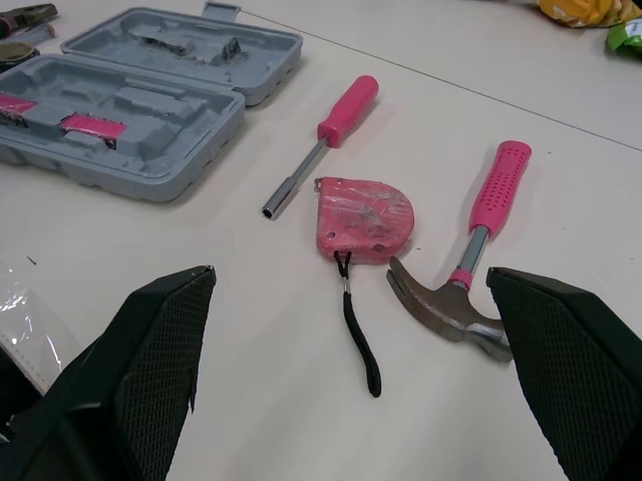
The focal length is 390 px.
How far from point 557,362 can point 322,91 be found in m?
0.319

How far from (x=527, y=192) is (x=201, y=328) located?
24.5 centimetres

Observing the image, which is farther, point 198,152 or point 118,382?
point 198,152

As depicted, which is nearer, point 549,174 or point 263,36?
point 549,174

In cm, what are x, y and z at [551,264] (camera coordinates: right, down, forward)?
(12.9, 1.3, 22.5)

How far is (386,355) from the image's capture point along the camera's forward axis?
187mm

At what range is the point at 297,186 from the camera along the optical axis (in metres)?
0.263

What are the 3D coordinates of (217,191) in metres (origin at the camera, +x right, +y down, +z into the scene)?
(-0.072, -0.033, 0.258)

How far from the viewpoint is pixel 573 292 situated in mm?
76

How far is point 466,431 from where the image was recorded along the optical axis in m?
0.162

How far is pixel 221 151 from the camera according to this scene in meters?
0.286

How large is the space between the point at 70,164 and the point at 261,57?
0.698ft

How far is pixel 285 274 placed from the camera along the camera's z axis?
218 mm

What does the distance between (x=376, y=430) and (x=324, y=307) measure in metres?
0.065

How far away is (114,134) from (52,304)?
12.9 centimetres

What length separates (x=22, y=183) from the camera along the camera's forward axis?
0.821 feet

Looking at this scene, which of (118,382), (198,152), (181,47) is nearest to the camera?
(118,382)

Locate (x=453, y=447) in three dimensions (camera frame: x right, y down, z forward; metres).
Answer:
(0.051, 0.083, 0.158)

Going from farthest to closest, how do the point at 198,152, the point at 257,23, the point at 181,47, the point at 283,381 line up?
the point at 257,23, the point at 181,47, the point at 198,152, the point at 283,381

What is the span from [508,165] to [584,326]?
223mm

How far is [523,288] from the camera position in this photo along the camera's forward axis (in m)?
0.087

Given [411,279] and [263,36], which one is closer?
[411,279]

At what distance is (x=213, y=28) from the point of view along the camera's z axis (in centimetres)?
39.8
